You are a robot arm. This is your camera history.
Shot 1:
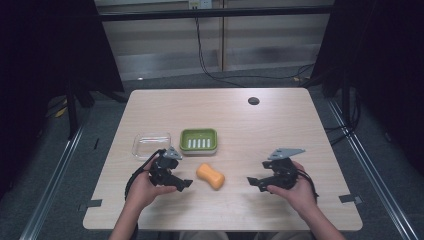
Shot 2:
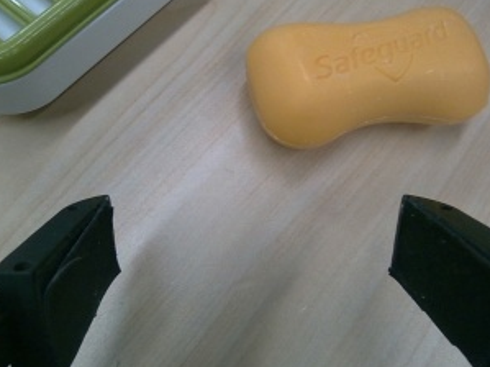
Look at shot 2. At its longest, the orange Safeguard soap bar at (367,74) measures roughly 4 in.
